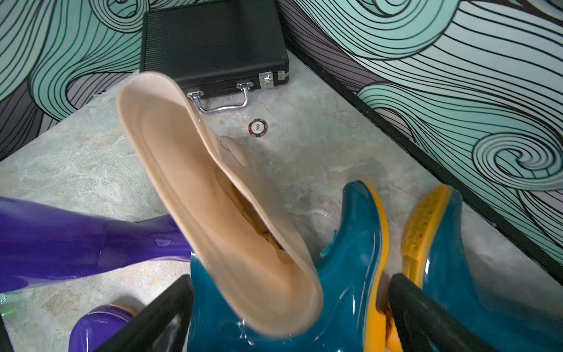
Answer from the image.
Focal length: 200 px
If the gripper and the metal handle at (194, 96) were listed in the camera's left-to-right order, would the metal handle at (194, 96) come last? No.
If the arm is centered on the bright blue boot at (349, 326) and needs to be centered on the metal handle at (194, 96), does it move right or left in the camera view? Left.
If this scene were split into depth-ordered layers for compositing, would the layer for the metal handle at (194, 96) sit above the layer for the bright blue boot at (349, 326)? No.
Sweeping a ruler's edge bottom-to-top across the picture, which object does it meet first, the metal handle at (194, 96) or the bright blue boot at (349, 326)? The bright blue boot.
If the bright blue boot at (349, 326) is the target, is a rightward correction in the camera view the wrong move? No.
